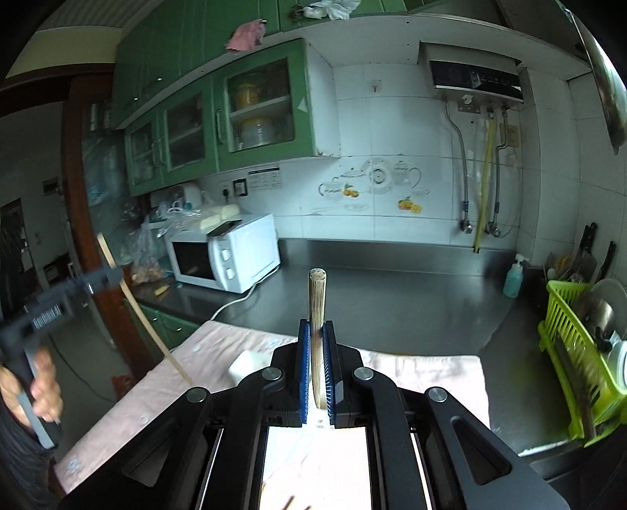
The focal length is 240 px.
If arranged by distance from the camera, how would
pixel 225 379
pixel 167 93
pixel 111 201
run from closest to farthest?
pixel 225 379
pixel 167 93
pixel 111 201

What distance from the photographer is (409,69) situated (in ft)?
2.137

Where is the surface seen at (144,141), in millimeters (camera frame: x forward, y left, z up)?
(898, 876, 654)

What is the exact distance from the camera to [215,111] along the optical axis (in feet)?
2.212

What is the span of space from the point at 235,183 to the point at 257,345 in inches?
33.47

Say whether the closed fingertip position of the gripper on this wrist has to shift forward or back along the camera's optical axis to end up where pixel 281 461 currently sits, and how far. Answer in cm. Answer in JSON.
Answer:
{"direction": "forward", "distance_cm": 17.8}

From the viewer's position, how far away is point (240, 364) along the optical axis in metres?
0.363

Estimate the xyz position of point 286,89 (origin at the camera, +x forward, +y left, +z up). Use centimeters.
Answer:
(60.9, 8.2, 56.1)

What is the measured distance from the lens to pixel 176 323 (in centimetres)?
86.1

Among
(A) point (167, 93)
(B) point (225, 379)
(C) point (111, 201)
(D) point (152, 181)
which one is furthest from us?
(C) point (111, 201)

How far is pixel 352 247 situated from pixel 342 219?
0.418 feet

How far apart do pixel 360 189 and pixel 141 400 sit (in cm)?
103.0

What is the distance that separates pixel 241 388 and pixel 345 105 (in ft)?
3.376

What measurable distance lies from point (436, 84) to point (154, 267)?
145.8 cm

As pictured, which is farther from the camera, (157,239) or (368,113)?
(157,239)

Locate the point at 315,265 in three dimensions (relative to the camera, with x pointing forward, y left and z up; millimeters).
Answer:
(1125, -12, 8)

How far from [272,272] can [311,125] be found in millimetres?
660

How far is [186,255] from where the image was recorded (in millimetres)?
948

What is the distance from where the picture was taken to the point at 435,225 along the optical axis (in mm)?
885

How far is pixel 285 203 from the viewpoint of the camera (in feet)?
3.548

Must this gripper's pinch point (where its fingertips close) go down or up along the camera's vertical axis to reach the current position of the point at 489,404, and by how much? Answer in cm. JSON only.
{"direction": "down", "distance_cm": 24.9}

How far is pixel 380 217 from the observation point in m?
0.959

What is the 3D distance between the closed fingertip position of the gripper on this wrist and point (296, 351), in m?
0.034

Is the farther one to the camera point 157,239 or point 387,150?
point 157,239

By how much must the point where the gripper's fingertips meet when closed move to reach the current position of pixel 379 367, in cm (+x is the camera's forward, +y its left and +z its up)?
(36.2, -14.8, -18.7)

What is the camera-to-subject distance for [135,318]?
1.052m

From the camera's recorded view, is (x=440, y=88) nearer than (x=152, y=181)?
Yes
